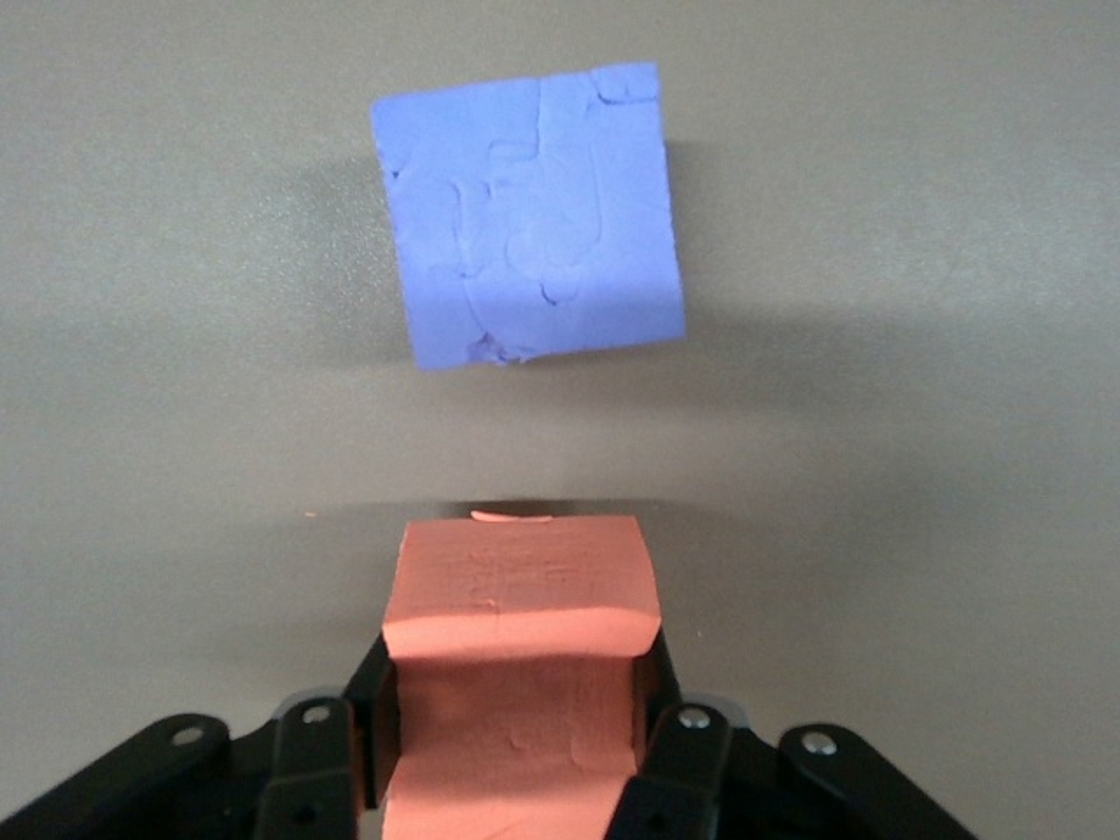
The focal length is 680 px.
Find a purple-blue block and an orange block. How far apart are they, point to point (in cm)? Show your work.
Purple-blue block: pixel (527, 184), depth ≈ 14.5 cm
Orange block: pixel (518, 622), depth ≈ 13.5 cm
Difference in the image plane ≈ 9.1 cm
Depth difference = 14.5 − 13.5 = 1.0 cm
Total distance = √(difference in the image plane² + depth difference²) = √(9.1² + 1.0²) = 9.2 cm
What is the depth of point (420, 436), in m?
0.21
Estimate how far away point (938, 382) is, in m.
0.22
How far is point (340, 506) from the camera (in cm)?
21.7
